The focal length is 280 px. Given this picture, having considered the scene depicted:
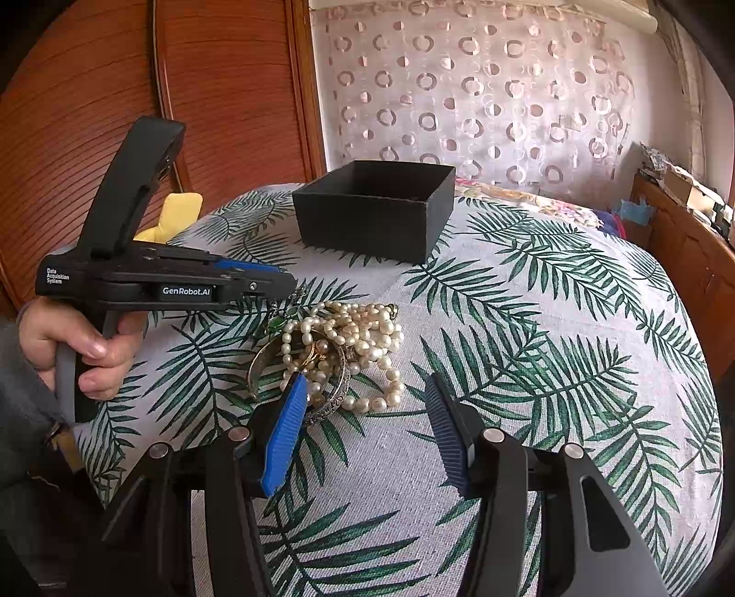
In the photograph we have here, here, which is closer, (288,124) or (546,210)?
(546,210)

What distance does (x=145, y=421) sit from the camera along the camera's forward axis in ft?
0.439

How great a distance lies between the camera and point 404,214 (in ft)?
0.681

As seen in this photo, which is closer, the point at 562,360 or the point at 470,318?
the point at 562,360

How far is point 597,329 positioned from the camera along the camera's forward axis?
158 millimetres

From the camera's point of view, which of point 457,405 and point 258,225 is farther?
point 258,225

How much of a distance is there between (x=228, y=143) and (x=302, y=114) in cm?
47.3

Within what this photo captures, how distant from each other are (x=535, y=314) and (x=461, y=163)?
2029 millimetres

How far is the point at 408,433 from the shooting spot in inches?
5.02

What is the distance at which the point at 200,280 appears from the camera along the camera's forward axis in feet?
0.400

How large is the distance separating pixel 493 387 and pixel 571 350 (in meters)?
0.068

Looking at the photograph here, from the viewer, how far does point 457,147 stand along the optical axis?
5.670 feet

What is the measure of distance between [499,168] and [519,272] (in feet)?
6.401

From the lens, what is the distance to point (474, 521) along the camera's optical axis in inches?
3.54

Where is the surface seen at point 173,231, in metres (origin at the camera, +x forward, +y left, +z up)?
(0.554, 0.469, 0.191)

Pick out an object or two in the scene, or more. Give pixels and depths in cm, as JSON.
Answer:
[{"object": "pearls", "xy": [359, 340], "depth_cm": 15.3}]

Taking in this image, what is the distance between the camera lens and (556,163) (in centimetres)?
144.3

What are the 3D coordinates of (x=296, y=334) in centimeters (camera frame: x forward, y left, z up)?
(16.2, 4.1, -1.4)
